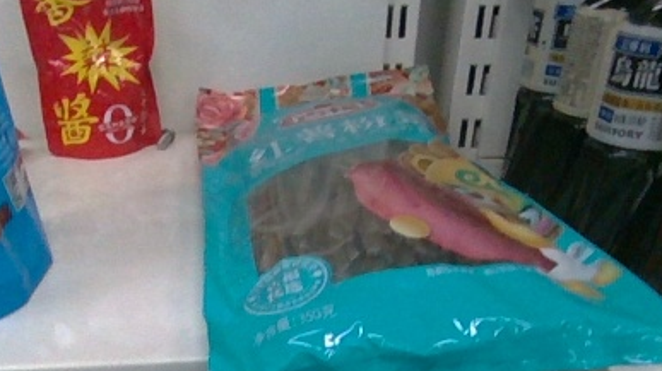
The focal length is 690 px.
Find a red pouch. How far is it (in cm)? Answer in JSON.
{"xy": [88, 12], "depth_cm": 51.9}
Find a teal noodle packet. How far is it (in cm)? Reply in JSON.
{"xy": [373, 264], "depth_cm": 31.6}
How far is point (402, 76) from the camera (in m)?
0.59
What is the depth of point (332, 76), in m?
0.60
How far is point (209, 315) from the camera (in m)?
0.32
